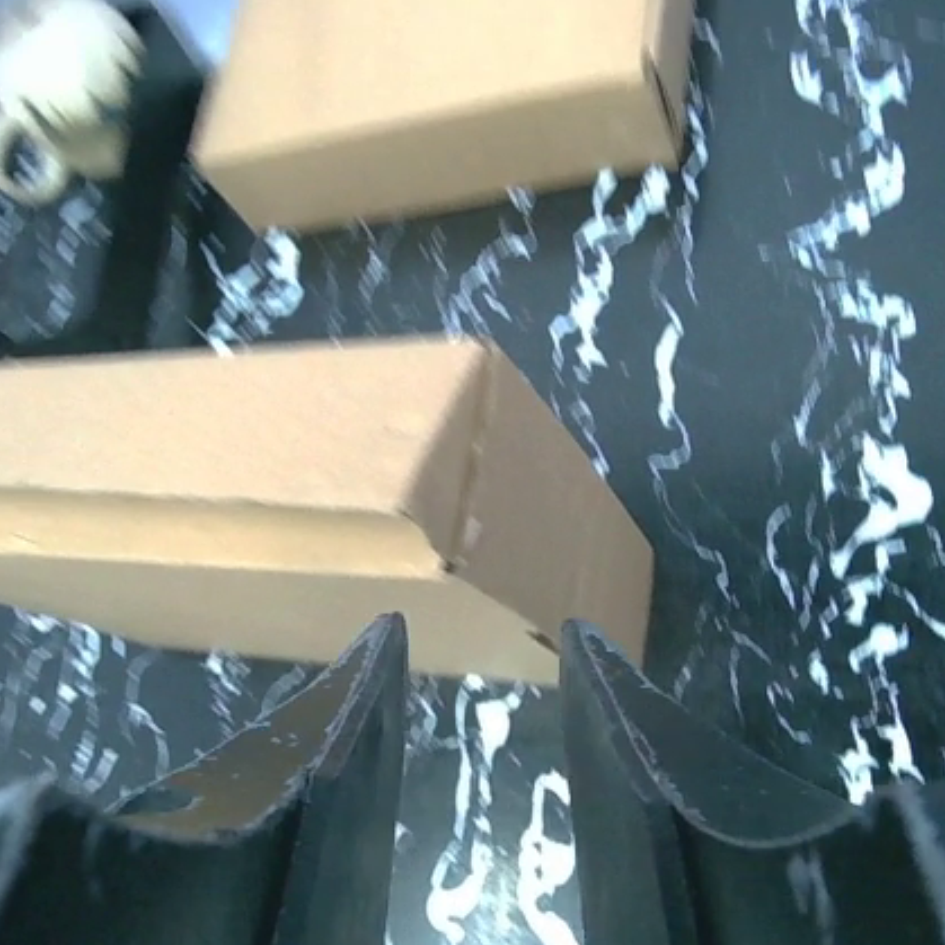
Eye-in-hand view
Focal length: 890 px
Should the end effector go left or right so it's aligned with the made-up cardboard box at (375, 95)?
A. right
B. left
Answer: B
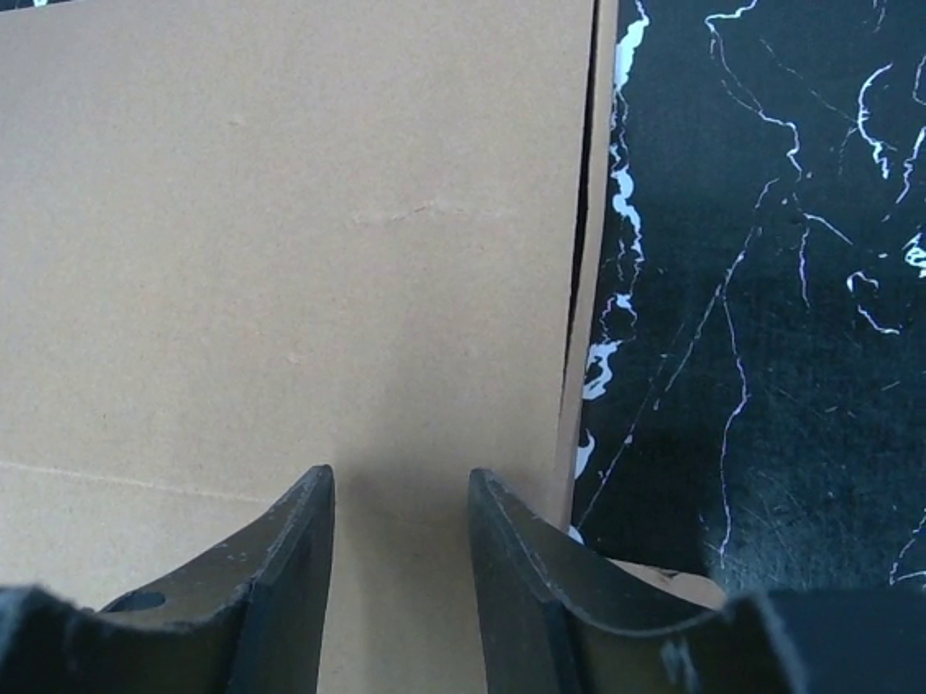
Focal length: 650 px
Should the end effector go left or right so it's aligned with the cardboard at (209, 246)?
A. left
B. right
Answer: A
